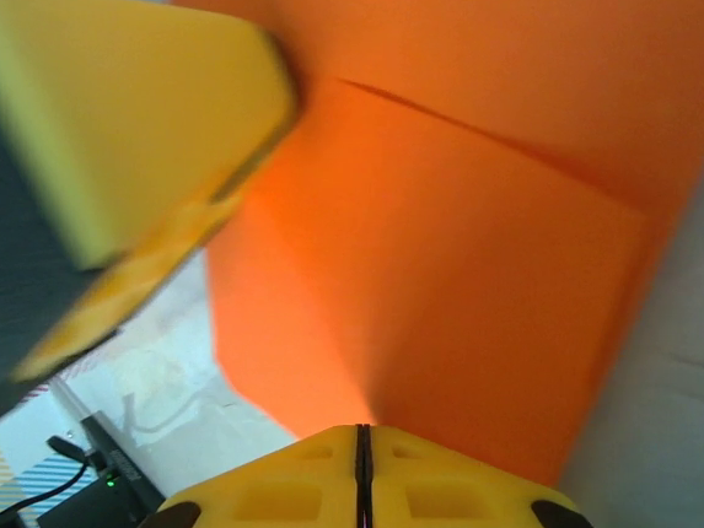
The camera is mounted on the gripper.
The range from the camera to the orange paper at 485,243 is 2.6 inches.
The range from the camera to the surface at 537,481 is 3.0 inches.
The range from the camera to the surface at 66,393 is 19.7 inches.
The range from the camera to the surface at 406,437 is 3.2 inches.
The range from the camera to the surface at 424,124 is 2.6 inches.
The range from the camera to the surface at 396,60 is 2.5 inches.
